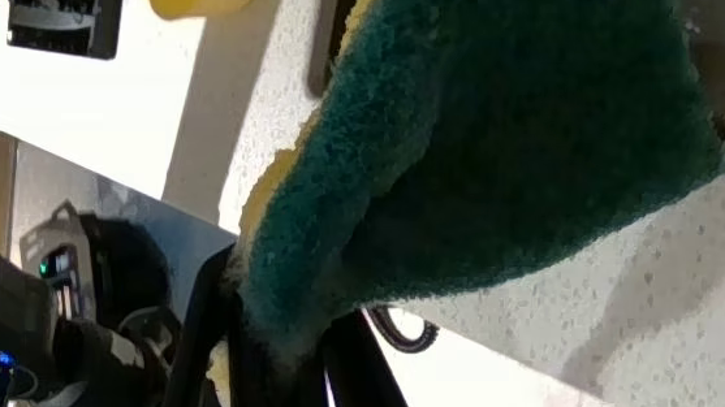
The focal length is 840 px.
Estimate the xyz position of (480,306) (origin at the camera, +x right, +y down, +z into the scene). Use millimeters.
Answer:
(55, 51, 425)

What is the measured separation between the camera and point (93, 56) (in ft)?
2.585

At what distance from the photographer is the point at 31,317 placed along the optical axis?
566mm

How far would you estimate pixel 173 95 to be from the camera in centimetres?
67.0

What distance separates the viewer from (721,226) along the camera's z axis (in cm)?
34.5

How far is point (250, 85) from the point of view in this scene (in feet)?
1.933

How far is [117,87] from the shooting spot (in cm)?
75.2

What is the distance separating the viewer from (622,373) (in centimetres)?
37.0

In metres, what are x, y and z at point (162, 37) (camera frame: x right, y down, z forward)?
(-0.166, -0.137, 0.690)

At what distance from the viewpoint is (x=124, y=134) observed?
0.734 meters

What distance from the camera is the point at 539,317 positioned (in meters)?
0.400

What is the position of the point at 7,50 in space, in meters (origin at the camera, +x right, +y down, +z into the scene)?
(-0.437, -0.193, 0.998)
